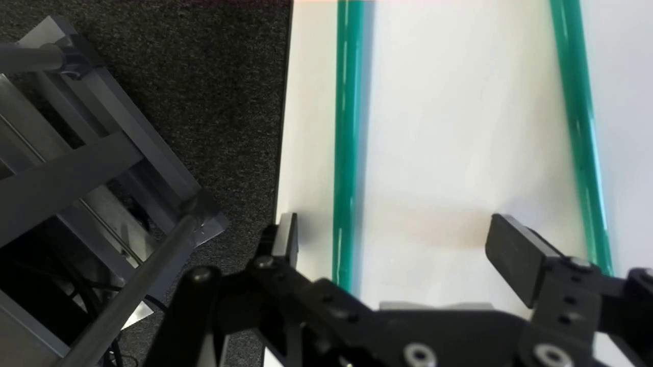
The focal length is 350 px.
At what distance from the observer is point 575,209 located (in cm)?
15.5

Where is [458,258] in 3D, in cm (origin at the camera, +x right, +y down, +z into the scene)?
(6.4, 3.5, 16.4)

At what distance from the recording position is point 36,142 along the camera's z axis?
75.1cm

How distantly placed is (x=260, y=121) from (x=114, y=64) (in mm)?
366

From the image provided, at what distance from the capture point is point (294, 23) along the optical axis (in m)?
0.125

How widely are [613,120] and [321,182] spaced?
122mm

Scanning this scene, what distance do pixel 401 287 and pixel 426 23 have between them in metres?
0.118

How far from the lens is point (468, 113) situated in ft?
0.469

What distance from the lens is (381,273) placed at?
0.546ft

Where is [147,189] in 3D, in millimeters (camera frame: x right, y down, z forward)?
(-436, 16, 876)

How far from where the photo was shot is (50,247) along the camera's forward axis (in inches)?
24.36

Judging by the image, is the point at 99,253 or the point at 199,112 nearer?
the point at 99,253

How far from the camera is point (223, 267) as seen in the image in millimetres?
1054

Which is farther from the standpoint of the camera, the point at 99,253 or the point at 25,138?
the point at 25,138

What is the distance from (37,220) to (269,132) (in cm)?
50.3

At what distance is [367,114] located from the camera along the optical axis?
142 millimetres
